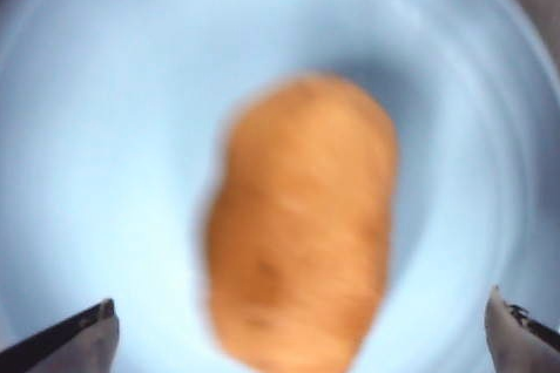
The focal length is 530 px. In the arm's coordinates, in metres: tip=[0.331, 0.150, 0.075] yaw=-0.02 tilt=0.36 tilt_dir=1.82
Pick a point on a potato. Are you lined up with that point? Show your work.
Potato: at (301, 230)
Spot straight below the gripper: (309, 305)
Gap right in the image ≈ -0.002 m
Gap up in the image ≈ 0.020 m
Image right, in the arm's axes = (cos(yaw), sin(yaw)) = (cos(-0.02), sin(-0.02)) = (1.000, -0.020)
Image up, in the arm's axes = (-sin(yaw), cos(yaw)) = (0.020, 1.000)
Move = gap right * image right + gap up * image up = -0.002 * (1.000, -0.020) + 0.020 * (0.020, 1.000) = (-0.002, 0.020) m
Goal = tip + move = (0.331, 0.150) + (-0.002, 0.020) = (0.329, 0.170) m
Length of the move = sqrt((-0.002)^2 + 0.020^2) = 0.02010 m
Lined up (within 0.02 m)? 0.02010 >= 0.02, so no
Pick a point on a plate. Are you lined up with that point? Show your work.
Plate: at (39, 167)
Spot straight below the gripper: (309, 305)
Gap right in the image ≈ -0.100 m
Gap up in the image ≈ 0.038 m
Image right, in the arm's axes = (cos(yaw), sin(yaw)) = (cos(-0.02), sin(-0.02)) = (1.000, -0.020)
Image up, in the arm's axes = (-sin(yaw), cos(yaw)) = (0.020, 1.000)
Move = gap right * image right + gap up * image up = -0.100 * (1.000, -0.020) + 0.038 * (0.020, 1.000) = (-0.099, 0.040) m
Goal = tip + move = (0.331, 0.150) + (-0.099, 0.040) = (0.232, 0.190) m
Length of the move = sqrt((-0.099)^2 + 0.040^2) = 0.107 m
Lined up (within 0.02 m)? 0.107 >= 0.02, so no
